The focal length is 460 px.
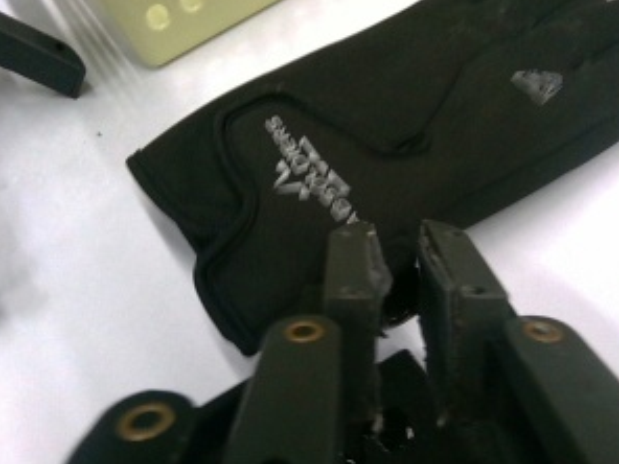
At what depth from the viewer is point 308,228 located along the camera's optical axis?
0.128 meters

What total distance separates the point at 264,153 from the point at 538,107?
0.091 meters

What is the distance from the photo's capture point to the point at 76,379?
15.1 cm

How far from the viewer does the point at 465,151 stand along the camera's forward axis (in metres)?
0.136

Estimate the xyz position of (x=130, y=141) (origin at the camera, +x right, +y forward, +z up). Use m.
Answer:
(-0.071, 0.190, 0.037)

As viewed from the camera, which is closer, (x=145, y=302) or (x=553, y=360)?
(x=553, y=360)

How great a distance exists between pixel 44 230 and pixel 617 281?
19.8cm

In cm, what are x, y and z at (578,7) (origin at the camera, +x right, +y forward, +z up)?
(10.2, 16.2, 8.5)

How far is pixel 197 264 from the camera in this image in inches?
5.02

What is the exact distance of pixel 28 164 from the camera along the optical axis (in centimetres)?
19.4

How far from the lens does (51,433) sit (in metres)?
0.145

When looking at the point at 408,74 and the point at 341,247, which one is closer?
the point at 341,247

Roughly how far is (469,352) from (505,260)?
0.257 feet

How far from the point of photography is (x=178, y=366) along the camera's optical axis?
5.78 inches

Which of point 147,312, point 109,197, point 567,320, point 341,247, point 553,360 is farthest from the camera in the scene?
point 109,197

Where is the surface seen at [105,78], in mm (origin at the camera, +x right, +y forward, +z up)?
(-89, 209, 67)

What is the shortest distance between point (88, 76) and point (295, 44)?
9.3cm

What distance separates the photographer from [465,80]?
15.5 centimetres

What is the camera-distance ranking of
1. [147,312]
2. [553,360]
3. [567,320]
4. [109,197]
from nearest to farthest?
[553,360]
[567,320]
[147,312]
[109,197]

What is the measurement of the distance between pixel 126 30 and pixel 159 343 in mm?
124

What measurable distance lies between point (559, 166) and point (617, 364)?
0.062m

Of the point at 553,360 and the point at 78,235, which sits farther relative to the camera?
the point at 78,235

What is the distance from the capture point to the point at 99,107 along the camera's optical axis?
202 millimetres
